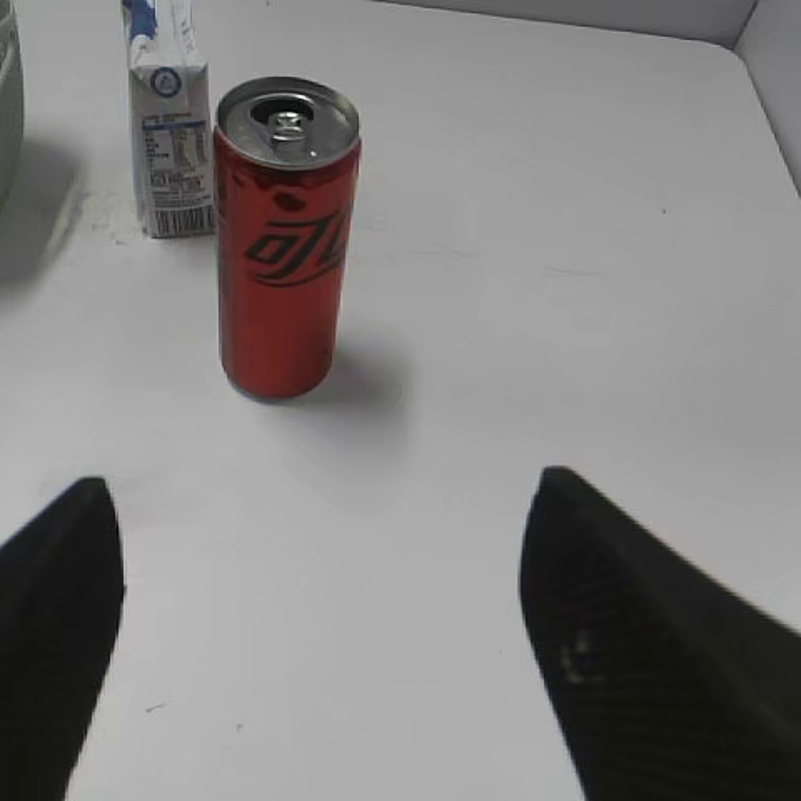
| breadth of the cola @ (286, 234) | 5.0 centimeters |
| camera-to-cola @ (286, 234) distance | 29.9 centimeters |
